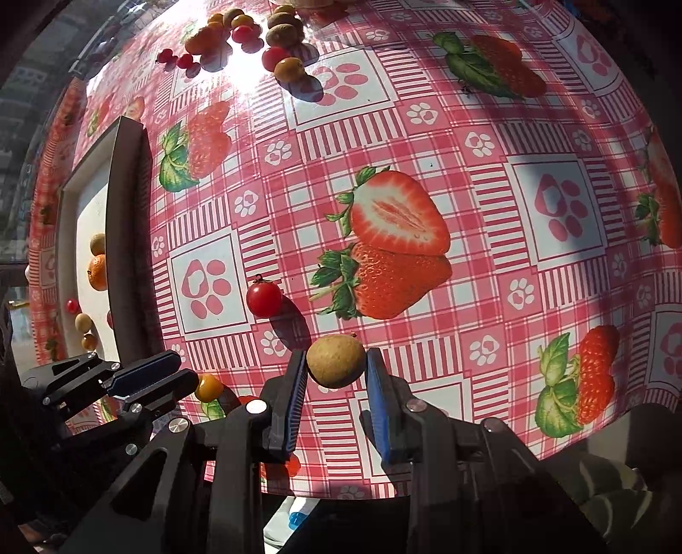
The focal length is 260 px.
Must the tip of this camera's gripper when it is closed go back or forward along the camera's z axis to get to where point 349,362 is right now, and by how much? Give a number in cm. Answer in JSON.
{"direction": "back", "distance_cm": 2.2}

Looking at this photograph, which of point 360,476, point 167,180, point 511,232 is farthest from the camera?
point 167,180

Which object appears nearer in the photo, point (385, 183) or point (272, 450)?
point (272, 450)

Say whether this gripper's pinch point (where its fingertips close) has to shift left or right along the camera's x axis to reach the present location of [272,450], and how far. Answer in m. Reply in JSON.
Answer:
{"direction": "left", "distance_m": 0.019}

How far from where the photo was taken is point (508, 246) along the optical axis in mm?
126

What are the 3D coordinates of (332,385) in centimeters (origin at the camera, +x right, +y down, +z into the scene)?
(-0.1, 4.1, 10.9)

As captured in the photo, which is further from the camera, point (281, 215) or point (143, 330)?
point (143, 330)

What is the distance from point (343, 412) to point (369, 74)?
0.23 meters

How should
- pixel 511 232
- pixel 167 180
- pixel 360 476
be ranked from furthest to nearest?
pixel 167 180 > pixel 360 476 > pixel 511 232

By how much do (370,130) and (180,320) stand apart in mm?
195

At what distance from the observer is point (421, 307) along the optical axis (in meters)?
0.14

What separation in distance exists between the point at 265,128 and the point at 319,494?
0.872ft

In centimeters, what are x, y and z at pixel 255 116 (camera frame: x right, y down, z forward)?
(-5.8, -12.9, 15.6)

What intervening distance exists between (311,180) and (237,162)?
6.1 centimetres

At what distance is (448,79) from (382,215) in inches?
4.55

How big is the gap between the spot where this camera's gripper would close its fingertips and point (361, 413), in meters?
0.05

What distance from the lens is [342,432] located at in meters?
0.15

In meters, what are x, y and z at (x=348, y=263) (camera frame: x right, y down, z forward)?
(0.008, -0.016, 0.148)

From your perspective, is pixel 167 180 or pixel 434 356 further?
pixel 167 180

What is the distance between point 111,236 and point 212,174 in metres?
0.11

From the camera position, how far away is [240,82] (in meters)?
0.16

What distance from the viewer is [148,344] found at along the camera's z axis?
0.640 feet

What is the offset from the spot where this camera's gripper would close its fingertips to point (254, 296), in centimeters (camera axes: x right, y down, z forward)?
(-4.6, -3.3, 1.4)

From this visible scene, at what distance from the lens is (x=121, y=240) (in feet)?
0.58

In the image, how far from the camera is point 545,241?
118 mm

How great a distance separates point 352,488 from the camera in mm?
146

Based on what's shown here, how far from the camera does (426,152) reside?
133 mm
